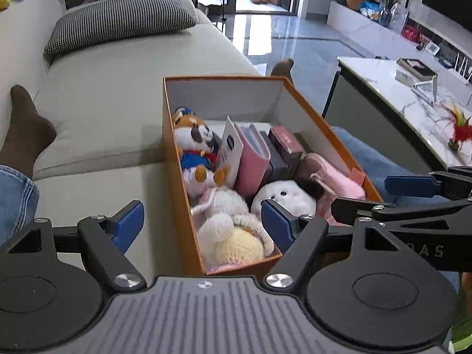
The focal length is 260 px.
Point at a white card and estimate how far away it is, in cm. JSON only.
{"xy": [231, 148], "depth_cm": 32.8}
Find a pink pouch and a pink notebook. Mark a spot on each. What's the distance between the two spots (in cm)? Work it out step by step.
Pink pouch: at (329, 179), depth ≈ 28.9 cm
Pink notebook: at (253, 154), depth ≈ 30.7 cm
Offset in the image plane ≈ 9.9 cm
Depth offset = 30.7 − 28.9 = 1.8 cm
Distance = √(offset in the image plane² + depth offset²) = √(9.9² + 1.8²) = 10.1 cm
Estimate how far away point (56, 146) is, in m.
0.430
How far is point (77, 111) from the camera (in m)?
0.511
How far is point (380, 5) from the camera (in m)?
1.696
